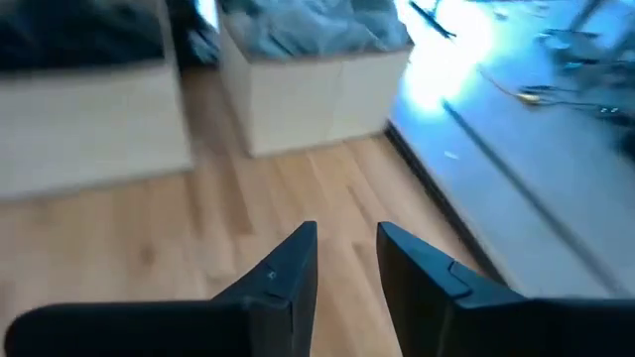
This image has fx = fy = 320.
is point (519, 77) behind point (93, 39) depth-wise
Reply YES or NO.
YES.
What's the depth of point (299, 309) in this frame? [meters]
0.066 metres.
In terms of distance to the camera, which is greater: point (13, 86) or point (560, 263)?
Point (560, 263).
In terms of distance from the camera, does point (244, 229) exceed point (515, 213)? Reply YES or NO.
NO.
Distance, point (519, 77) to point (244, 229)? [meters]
3.107 metres.
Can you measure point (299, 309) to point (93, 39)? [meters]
0.449 metres.
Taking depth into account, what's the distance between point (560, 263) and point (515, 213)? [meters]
0.318 metres.
